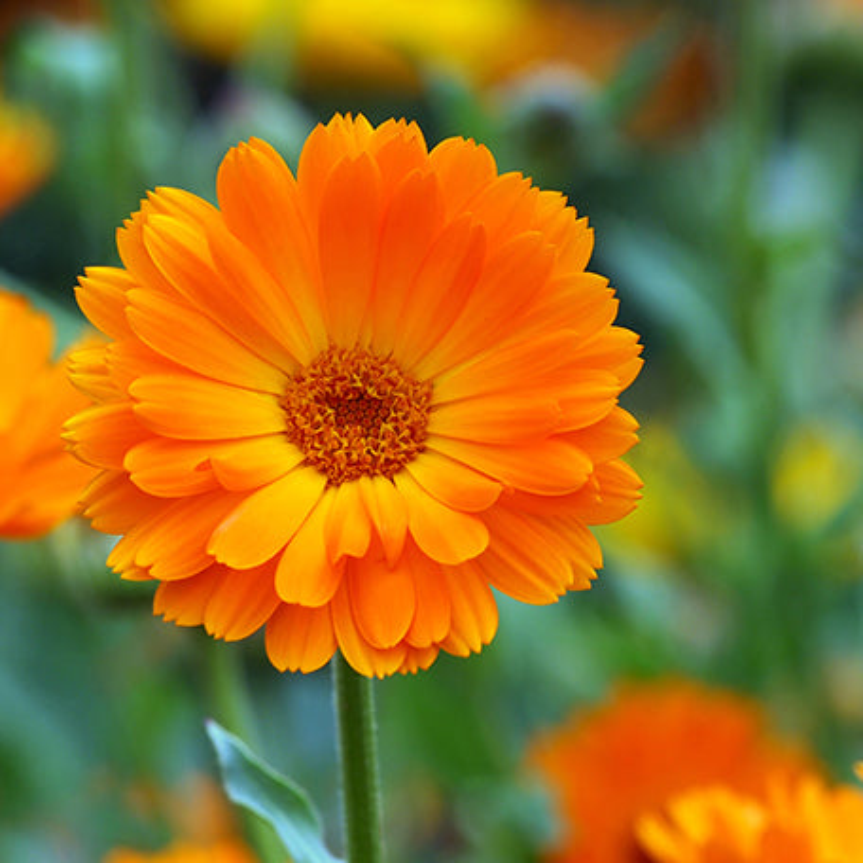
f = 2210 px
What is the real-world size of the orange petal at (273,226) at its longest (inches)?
0.9

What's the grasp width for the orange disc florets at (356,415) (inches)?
0.7

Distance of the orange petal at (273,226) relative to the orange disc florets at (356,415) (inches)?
1.2

